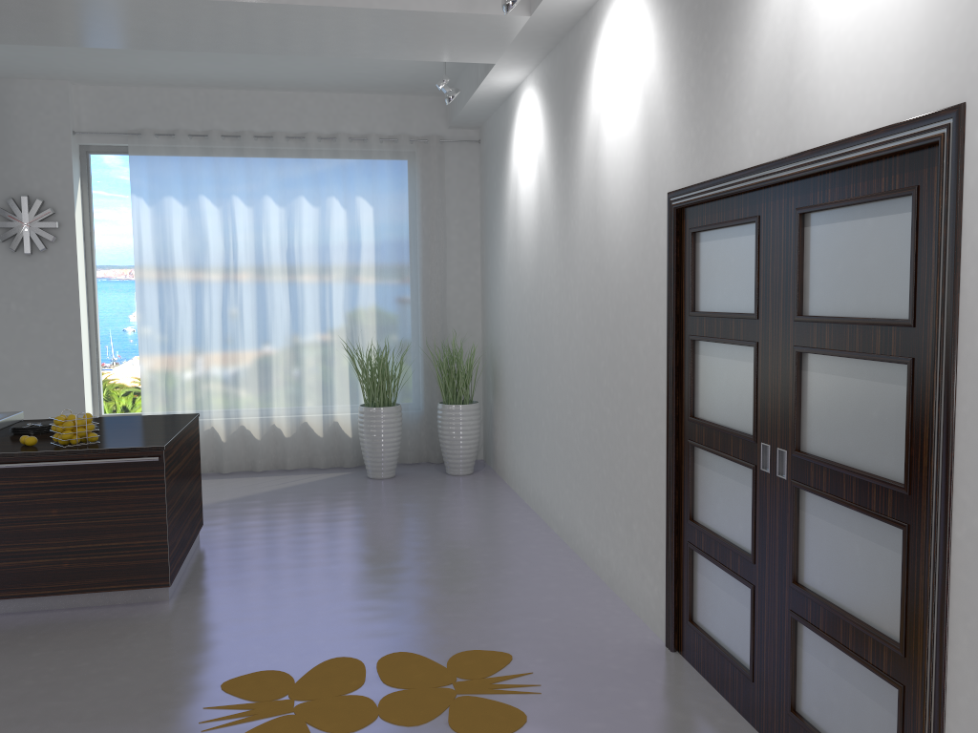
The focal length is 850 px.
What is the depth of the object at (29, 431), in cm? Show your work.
Edge pixels: (11, 431), (51, 431)
Real size ≈ 23.1 cm
Size in pixels = 51 - 11 = 40 px
Distance = focal length × real size / size in pixels = 850 × 23.1 / 40 = 490.9 cm
